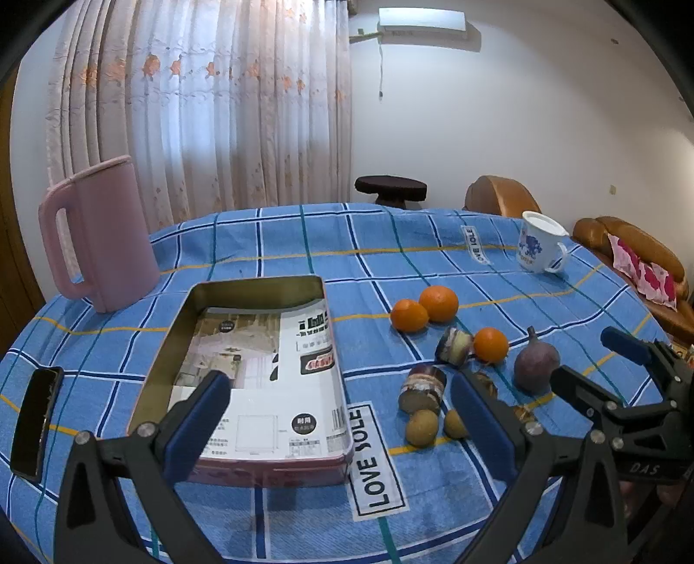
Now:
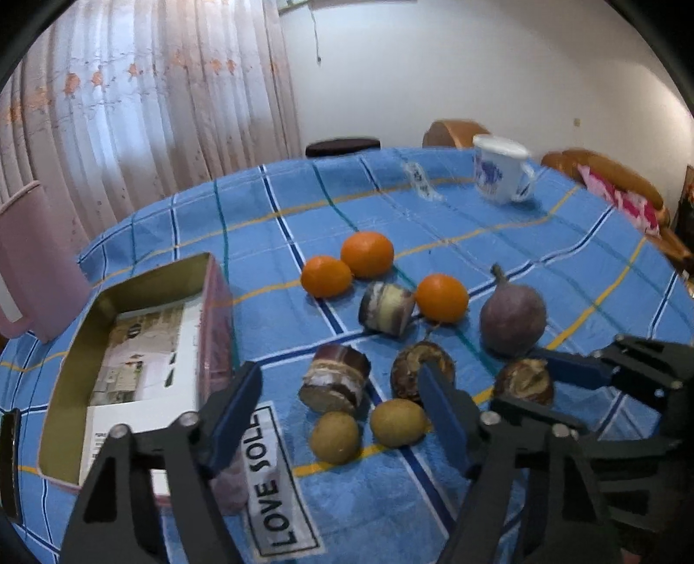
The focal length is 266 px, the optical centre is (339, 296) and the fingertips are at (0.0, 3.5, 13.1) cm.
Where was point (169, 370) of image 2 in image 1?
[273, 367]
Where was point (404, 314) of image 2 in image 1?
[467, 353]
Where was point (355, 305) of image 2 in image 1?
[429, 341]
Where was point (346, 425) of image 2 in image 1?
[433, 419]
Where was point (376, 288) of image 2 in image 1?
[452, 331]
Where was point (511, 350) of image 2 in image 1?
[533, 387]
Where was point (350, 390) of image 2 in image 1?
[438, 396]
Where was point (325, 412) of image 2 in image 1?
[415, 411]
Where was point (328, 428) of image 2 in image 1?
[422, 420]
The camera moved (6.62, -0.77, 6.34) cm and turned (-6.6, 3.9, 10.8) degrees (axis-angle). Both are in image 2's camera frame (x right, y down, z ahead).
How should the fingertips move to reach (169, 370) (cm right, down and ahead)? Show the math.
In image 1: (273, 367)
Lens distortion: too large to triangulate
Depth by eye: about 17.0 cm
Right of the camera: about -13.3 cm
Down from the camera: about 5.7 cm
Offset = (right, down, depth) - fingertips = (-13.3, 5.7, 17.0) - (0.0, 3.5, 13.1) = (-13.3, 2.2, 3.9) cm
Between the fingers? no
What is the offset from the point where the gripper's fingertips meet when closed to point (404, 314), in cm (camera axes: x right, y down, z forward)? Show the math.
In image 1: (467, 353)
Lens distortion: too large to triangulate
Depth by eye: about 16.8 cm
Right of the camera = (x - centre x) * depth / focal length = (404 - 339) * 16.8 / 266 = 4.1 cm
Down from the camera = (y - centre y) * depth / focal length = (314 - 296) * 16.8 / 266 = 1.1 cm
Offset = (right, down, depth) - fingertips = (4.1, 1.1, 16.8) - (0.0, 3.5, 13.1) = (4.1, -2.4, 3.7) cm
Between the fingers? no
